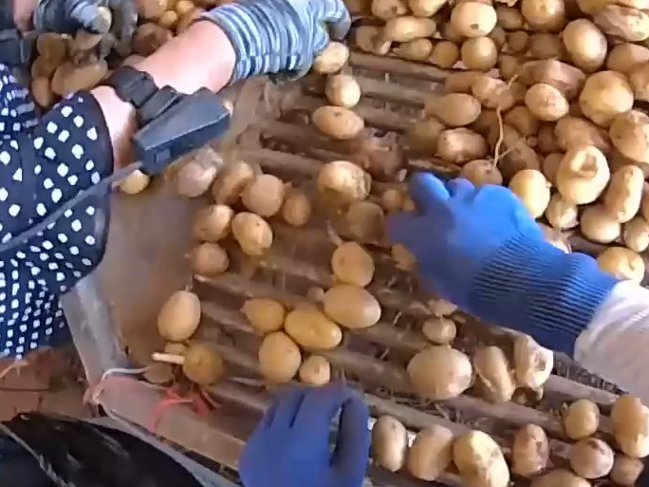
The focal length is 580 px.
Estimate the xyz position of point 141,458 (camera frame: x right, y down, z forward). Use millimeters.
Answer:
(-235, 263, 673)

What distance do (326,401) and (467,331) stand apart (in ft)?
0.436

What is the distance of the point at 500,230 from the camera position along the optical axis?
0.368 m

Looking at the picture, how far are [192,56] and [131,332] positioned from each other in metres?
0.281

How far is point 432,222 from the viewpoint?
0.394 m

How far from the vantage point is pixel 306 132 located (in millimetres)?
567

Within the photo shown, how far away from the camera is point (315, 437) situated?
0.389 m

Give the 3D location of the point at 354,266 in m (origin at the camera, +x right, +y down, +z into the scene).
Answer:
(0.024, 0.019, 0.476)

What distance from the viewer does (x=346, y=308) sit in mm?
472

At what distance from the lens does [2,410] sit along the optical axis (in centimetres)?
150.2

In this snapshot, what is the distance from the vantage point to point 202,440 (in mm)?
444

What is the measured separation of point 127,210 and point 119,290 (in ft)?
0.275

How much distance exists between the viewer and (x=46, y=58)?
66.5cm

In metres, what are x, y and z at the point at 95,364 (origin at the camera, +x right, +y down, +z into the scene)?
(-0.212, 0.106, 0.499)

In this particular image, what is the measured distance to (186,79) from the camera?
15.92 inches
